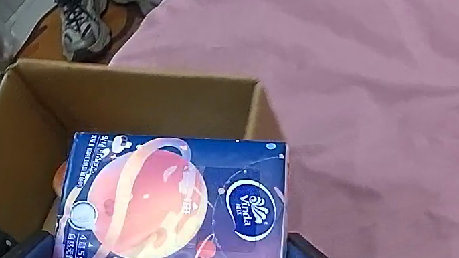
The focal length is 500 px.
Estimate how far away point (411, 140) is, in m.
0.28
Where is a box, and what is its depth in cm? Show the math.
Location: (157, 214)
Opposite edges: (60, 208), (285, 225)
Apparent size = sqrt((285 - 60)**2 + (225 - 208)**2) = 226 px
Physical size ~ 6.1 cm
Depth = focal length * physical size / apparent size = 500 * 6.1 / 226 = 13.5 cm
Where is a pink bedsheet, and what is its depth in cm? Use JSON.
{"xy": [425, 33], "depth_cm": 31.6}
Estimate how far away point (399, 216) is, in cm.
25.8
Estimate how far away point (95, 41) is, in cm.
108.0
